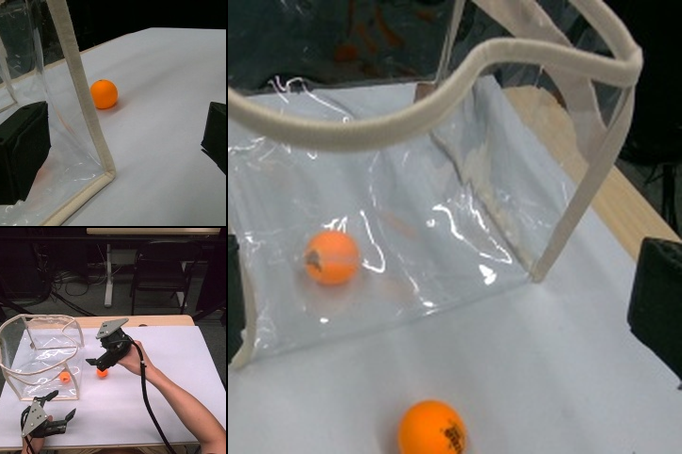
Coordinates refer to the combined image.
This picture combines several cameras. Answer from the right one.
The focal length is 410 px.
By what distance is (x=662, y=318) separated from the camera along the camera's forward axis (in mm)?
92

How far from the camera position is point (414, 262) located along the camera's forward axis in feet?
1.099

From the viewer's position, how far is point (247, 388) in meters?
0.243

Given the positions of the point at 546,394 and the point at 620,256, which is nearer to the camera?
the point at 546,394

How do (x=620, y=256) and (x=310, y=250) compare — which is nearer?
(x=310, y=250)

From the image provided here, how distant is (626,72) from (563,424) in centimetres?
22.5

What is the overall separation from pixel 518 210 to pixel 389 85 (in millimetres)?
213

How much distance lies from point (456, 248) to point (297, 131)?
0.255m

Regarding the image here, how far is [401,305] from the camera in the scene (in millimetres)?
308

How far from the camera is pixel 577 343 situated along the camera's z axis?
330mm

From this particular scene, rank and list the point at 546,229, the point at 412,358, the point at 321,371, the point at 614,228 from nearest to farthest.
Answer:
1. the point at 321,371
2. the point at 412,358
3. the point at 546,229
4. the point at 614,228

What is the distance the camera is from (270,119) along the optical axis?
104 mm

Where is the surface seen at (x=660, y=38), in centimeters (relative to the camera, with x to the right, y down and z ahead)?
(60.9, -56.5, 131.8)

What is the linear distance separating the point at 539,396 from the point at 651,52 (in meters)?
1.357

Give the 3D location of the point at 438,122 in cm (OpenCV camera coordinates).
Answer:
(-0.6, -3.5, 13.6)

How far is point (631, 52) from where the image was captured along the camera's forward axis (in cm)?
19.1

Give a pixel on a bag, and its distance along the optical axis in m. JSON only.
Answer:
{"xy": [379, 142], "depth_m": 0.119}

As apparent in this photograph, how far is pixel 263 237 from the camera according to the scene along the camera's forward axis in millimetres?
311
